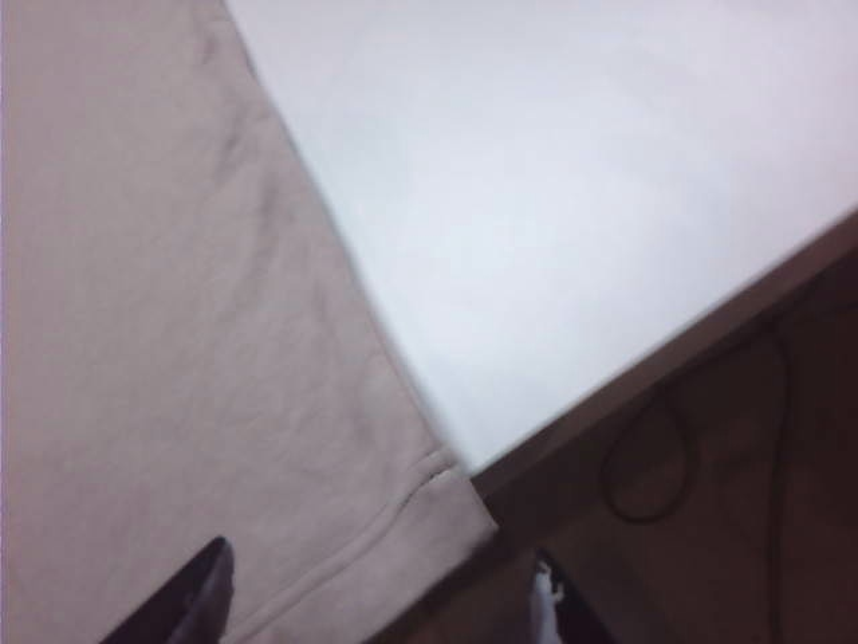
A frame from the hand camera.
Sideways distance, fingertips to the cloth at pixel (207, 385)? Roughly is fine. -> Maybe 7 cm left.
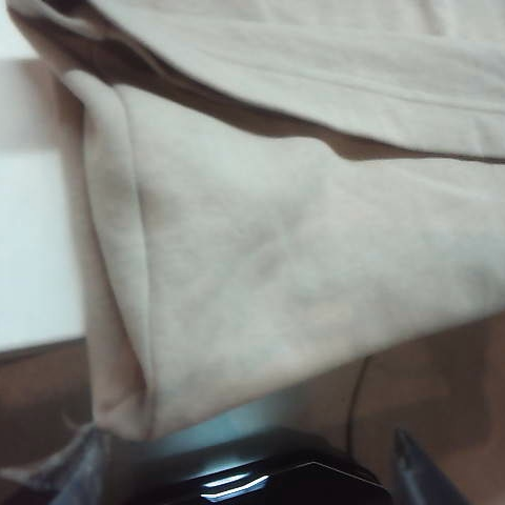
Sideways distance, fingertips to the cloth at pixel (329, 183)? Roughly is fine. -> Maybe 2 cm right.
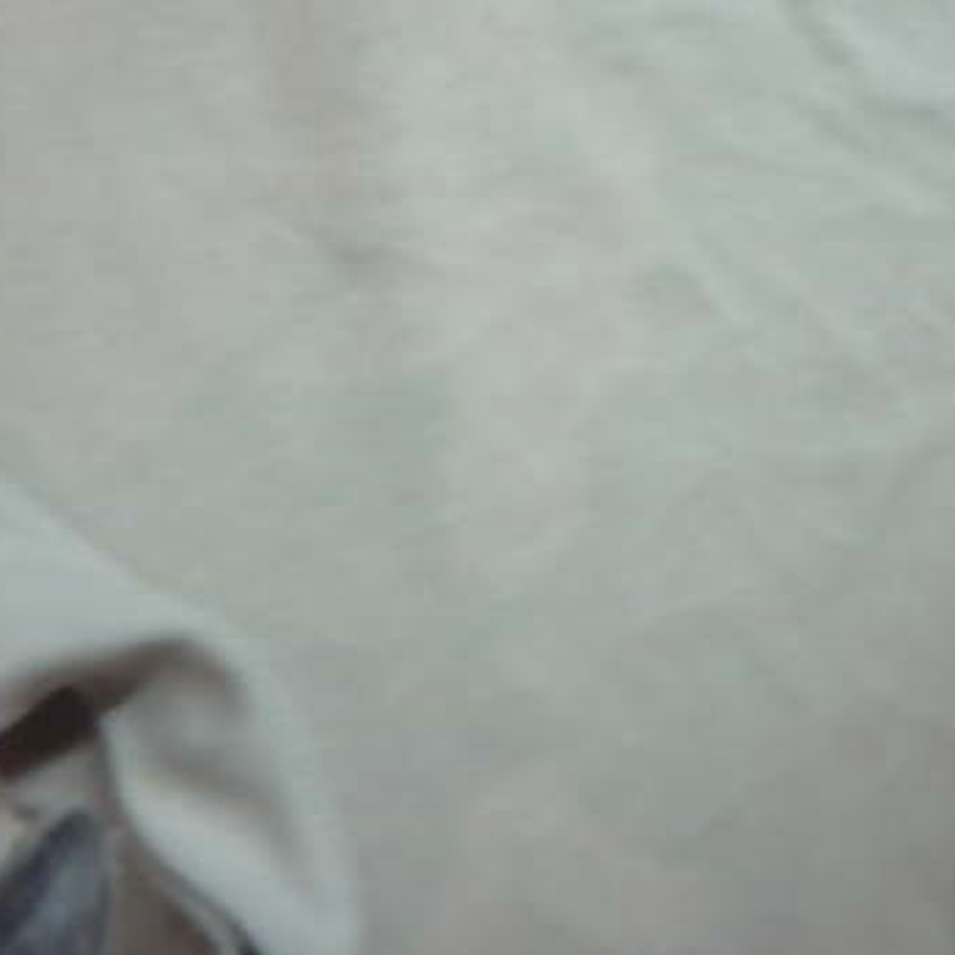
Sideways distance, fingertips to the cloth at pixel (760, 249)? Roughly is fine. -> Maybe 3 cm right.
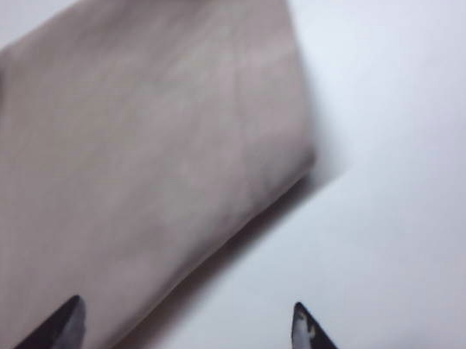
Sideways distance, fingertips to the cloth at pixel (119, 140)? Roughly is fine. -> Maybe 4 cm left.
